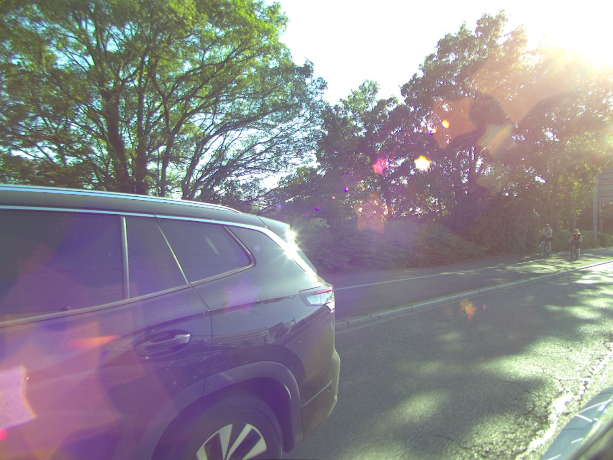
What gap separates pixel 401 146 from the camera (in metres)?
22.6

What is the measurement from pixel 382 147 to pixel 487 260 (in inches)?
312

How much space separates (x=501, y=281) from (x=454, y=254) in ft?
22.2

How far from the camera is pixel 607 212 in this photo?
49.2 m

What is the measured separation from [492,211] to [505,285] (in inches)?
449

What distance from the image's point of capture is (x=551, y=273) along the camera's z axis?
1324cm

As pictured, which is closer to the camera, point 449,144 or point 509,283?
point 509,283

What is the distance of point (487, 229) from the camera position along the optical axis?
20.5 meters

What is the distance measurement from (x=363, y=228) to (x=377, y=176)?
9.82 m

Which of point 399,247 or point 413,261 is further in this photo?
point 413,261

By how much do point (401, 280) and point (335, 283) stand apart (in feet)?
6.41

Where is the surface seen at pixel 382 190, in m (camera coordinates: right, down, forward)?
(4.16, -2.11, 21.23)

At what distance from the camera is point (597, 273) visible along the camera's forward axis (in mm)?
13581

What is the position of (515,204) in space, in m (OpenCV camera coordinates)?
(11.41, -1.33, 21.57)

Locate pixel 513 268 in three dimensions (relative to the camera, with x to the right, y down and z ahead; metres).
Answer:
(7.62, 1.34, 14.60)

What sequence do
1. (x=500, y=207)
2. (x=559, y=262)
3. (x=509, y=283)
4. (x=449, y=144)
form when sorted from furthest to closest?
(x=449, y=144) > (x=500, y=207) > (x=559, y=262) > (x=509, y=283)

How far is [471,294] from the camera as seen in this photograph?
894 cm

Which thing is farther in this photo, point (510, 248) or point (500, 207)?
point (510, 248)

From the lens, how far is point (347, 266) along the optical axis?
38.6ft

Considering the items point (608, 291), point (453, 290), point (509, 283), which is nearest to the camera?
point (453, 290)

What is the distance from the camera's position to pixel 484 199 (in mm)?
20608

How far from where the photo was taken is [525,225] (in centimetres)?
2367

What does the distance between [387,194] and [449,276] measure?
45.0 ft
